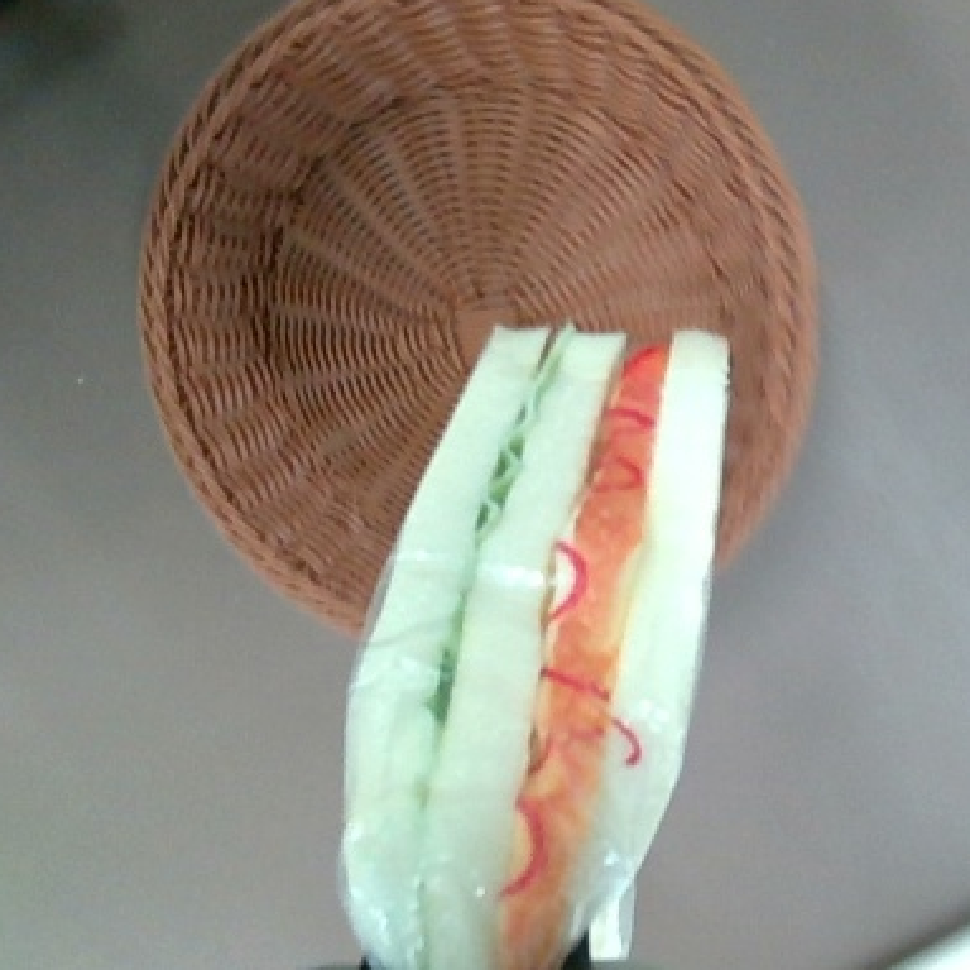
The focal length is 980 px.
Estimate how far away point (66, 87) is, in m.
0.457
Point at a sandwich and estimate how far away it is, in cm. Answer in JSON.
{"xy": [544, 726], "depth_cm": 13.4}
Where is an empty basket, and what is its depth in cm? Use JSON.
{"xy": [354, 243], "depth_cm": 44.9}
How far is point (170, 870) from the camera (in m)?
0.565
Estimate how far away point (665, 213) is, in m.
0.429
